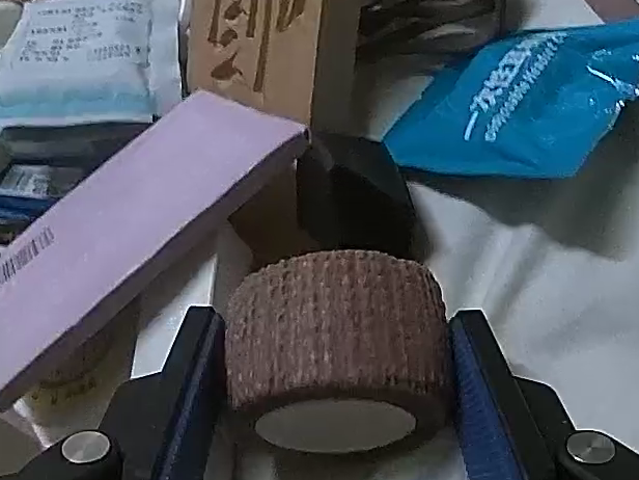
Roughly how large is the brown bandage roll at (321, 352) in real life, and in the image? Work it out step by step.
Actual size ≈ 3.9 cm
Endpoints: (226, 356), (450, 348)
Size in pixels = √((450 − 226)² + (356 − 348)²) = 224 px
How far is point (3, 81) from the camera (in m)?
0.19
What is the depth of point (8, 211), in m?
0.21
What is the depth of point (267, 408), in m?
0.10
